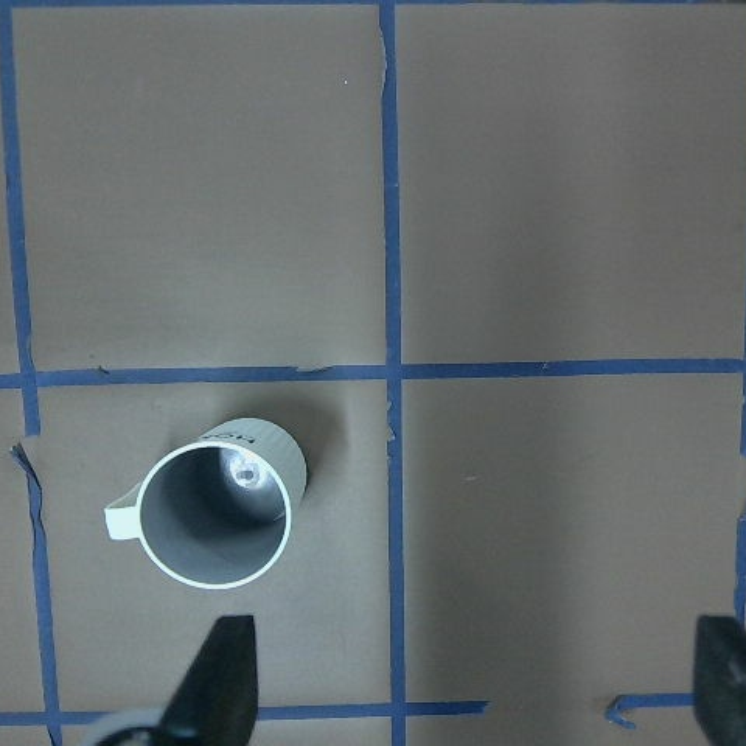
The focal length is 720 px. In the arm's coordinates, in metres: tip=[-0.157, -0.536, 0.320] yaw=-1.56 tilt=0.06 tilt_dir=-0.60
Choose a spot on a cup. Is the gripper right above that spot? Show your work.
Cup: at (212, 508)
Going straight down, the gripper lands at: (420, 431)
Gap right in the image ≈ -0.141 m
Gap up in the image ≈ -0.048 m
Image right, in the arm's axes = (cos(yaw), sin(yaw)) = (cos(-1.56), sin(-1.56)) = (0.011, -1.000)
Image up, in the arm's axes = (-sin(yaw), cos(yaw)) = (1.000, 0.011)
Move = gap right × image right + gap up × image up = -0.141 × (0.011, -1.000) + (-0.048) × (1.000, 0.011) = (-0.050, 0.140) m
Target = tip + move = (-0.157, -0.536) + (-0.050, 0.140) = (-0.207, -0.396) m
Length of the move = √((-0.050)² + 0.140²) = 0.149 m
Lined up (within 0.02 m)? 0.149 ≥ 0.02, so no
